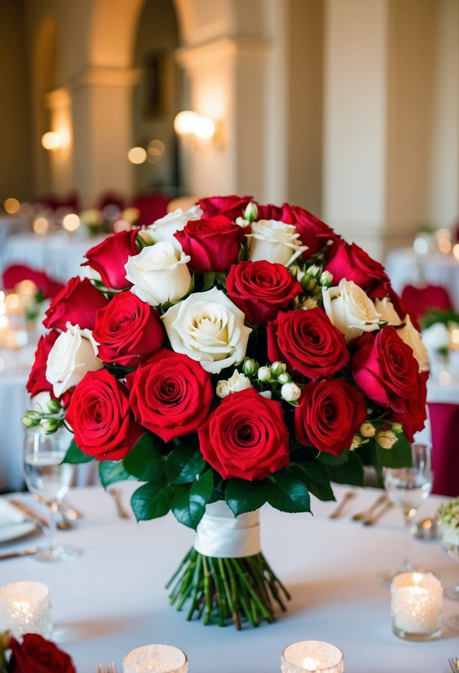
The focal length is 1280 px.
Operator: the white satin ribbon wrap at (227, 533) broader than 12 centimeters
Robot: nope
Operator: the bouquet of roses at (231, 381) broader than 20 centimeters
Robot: yep
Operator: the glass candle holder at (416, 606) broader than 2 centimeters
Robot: yep
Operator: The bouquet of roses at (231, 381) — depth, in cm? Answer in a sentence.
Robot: The distance between the lens and the bouquet of roses at (231, 381) is 111 centimeters.
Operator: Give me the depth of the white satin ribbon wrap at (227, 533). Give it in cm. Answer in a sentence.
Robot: The white satin ribbon wrap at (227, 533) has a depth from the camera of 122 centimeters.
